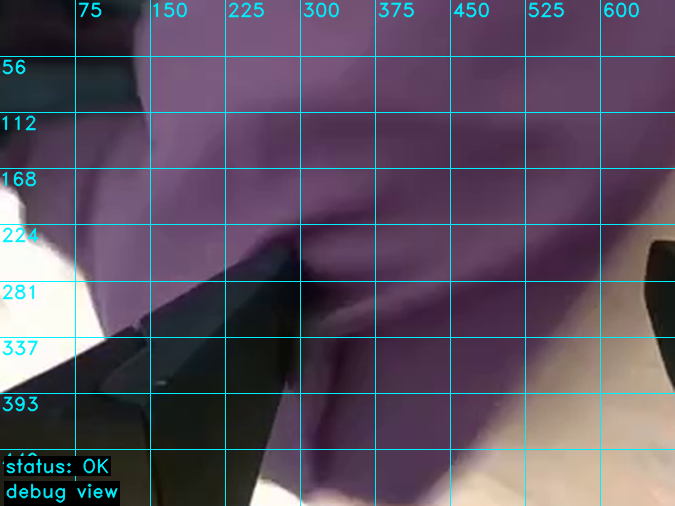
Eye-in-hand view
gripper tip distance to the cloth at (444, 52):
0.039 metres
